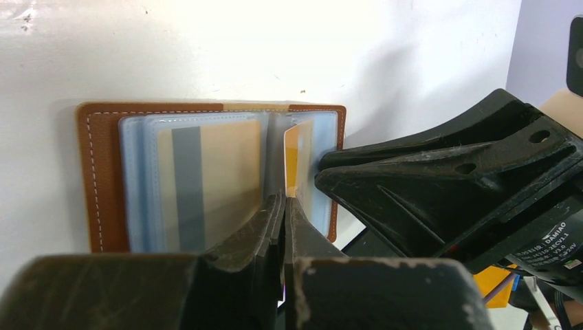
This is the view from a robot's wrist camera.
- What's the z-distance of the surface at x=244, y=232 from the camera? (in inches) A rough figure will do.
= 4
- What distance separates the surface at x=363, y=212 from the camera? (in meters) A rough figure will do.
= 0.18
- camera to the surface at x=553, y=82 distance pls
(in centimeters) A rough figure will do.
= 53
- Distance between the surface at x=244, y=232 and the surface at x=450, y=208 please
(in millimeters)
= 122
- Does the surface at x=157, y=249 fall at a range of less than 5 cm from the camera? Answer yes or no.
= no
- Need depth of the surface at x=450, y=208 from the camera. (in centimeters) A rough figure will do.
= 16
